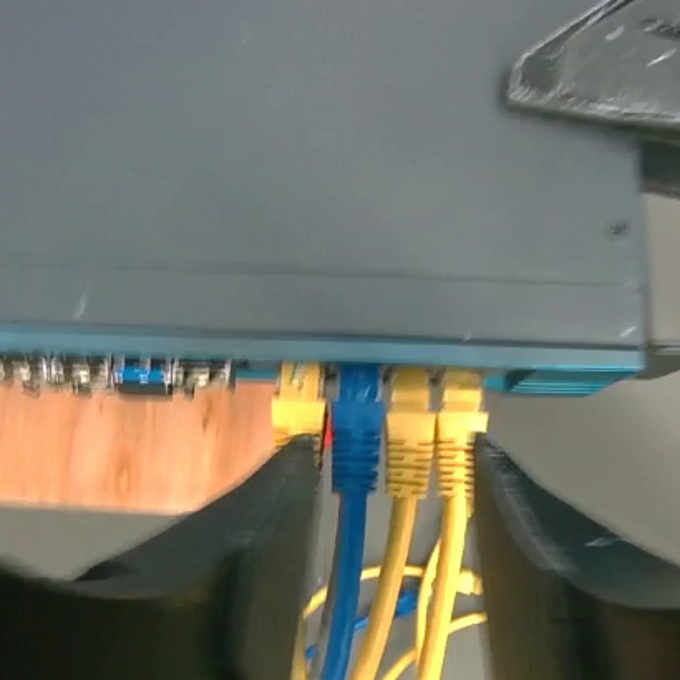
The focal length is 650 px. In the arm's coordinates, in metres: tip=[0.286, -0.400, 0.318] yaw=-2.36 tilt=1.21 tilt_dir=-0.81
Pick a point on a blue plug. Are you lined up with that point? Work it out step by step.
Blue plug: at (355, 435)
Spot straight below the gripper: (387, 462)
Gap right in the picture ≈ -0.008 m
Gap up in the picture ≈ 0.005 m
Picture right, in the arm's axes = (cos(yaw), sin(yaw)) = (cos(-2.36), sin(-2.36)) = (-0.710, -0.704)
Picture up, in the arm's axes = (-sin(yaw), cos(yaw)) = (0.704, -0.710)
Move = gap right × picture right + gap up × picture up = -0.008 × (-0.710, -0.704) + 0.005 × (0.704, -0.710) = (0.009, 0.002) m
Goal = tip + move = (0.286, -0.400) + (0.009, 0.002) = (0.295, -0.398) m
Length of the move = √(0.009² + 0.002²) = 0.009 m
Lined up (within 0.02 m)? 0.009 < 0.02, so yes
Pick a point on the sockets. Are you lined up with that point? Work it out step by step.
Sockets: at (97, 370)
Spot straight below the gripper: (387, 462)
Gap right in the picture ≈ -0.071 m
Gap up in the picture ≈ 0.018 m
Picture right, in the arm's axes = (cos(yaw), sin(yaw)) = (cos(-2.36), sin(-2.36)) = (-0.710, -0.704)
Picture up, in the arm's axes = (-sin(yaw), cos(yaw)) = (0.704, -0.710)
Move = gap right × picture right + gap up × picture up = -0.071 × (-0.710, -0.704) + 0.018 × (0.704, -0.710) = (0.063, 0.037) m
Goal = tip + move = (0.286, -0.400) + (0.063, 0.037) = (0.349, -0.363) m
Length of the move = √(0.063² + 0.037²) = 0.073 m
Lined up (within 0.02 m)? 0.073 ≥ 0.02, so no
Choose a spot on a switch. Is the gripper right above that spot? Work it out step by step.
Switch: at (246, 133)
Spot straight below the gripper: (387, 462)
Gap right in the picture ≈ -0.037 m
Gap up in the picture ≈ 0.076 m
Picture right, in the arm's axes = (cos(yaw), sin(yaw)) = (cos(-2.36), sin(-2.36)) = (-0.710, -0.704)
Picture up, in the arm's axes = (-sin(yaw), cos(yaw)) = (0.704, -0.710)
Move = gap right × picture right + gap up × picture up = -0.037 × (-0.710, -0.704) + 0.076 × (0.704, -0.710) = (0.080, -0.028) m
Goal = tip + move = (0.286, -0.400) + (0.080, -0.028) = (0.366, -0.428) m
Length of the move = √(0.080² + (-0.028)²) = 0.085 m
Lined up (within 0.02 m)? 0.085 ≥ 0.02, so no
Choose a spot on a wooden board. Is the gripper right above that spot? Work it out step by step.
Wooden board: at (97, 448)
Spot straight below the gripper: (387, 462)
Gap right in the picture ≈ -0.181 m
Gap up in the picture ≈ 0.057 m
Picture right, in the arm's axes = (cos(yaw), sin(yaw)) = (cos(-2.36), sin(-2.36)) = (-0.710, -0.704)
Picture up, in the arm's axes = (-sin(yaw), cos(yaw)) = (0.704, -0.710)
Move = gap right × picture right + gap up × picture up = -0.181 × (-0.710, -0.704) + 0.057 × (0.704, -0.710) = (0.169, 0.087) m
Goal = tip + move = (0.286, -0.400) + (0.169, 0.087) = (0.455, -0.313) m
Length of the move = √(0.169² + 0.087²) = 0.190 m
Lined up (within 0.02 m)? 0.190 ≥ 0.02, so no
